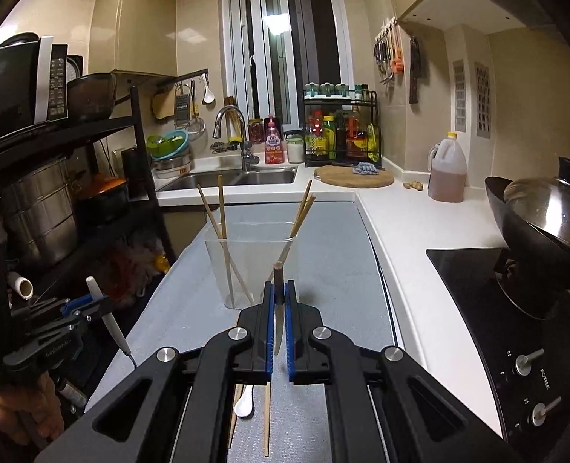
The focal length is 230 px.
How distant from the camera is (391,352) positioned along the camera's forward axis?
67mm

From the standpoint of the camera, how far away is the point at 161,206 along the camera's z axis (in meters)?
0.906

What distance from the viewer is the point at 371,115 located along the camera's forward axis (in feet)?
3.574

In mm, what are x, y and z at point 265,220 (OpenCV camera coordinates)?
(-62, -33, 722)

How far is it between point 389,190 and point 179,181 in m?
1.068

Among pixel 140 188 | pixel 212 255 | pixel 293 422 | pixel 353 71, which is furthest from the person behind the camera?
pixel 353 71

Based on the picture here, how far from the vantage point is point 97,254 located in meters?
0.582

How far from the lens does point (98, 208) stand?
0.645 metres

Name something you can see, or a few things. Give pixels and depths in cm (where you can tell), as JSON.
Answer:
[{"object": "black hob", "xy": [485, 306]}, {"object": "wok", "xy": [533, 231]}, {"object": "clear plastic cup", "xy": [252, 265]}, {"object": "black shelf rack", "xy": [90, 134], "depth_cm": 47.6}, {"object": "white spoon", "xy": [244, 402], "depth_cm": 23.7}, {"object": "wooden chopstick", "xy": [280, 307]}]

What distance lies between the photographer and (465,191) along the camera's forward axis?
0.682m

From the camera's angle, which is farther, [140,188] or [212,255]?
[140,188]

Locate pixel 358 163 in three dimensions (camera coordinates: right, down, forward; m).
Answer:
(0.372, -0.343, 1.091)

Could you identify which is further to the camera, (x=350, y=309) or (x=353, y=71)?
(x=353, y=71)

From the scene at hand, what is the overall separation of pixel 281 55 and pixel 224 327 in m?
1.465

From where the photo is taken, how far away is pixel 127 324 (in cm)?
70.6

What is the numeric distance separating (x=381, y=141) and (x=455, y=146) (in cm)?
52.1

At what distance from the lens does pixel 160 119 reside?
1269 millimetres

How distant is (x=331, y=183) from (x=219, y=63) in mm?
1029
